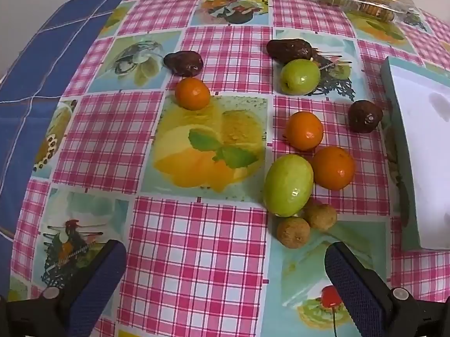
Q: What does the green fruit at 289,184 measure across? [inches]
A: It's about 1.5 inches across.
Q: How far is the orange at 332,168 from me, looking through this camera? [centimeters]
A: 18.0 centimeters or so.
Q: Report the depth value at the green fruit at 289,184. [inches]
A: About 6.8 inches from the camera.
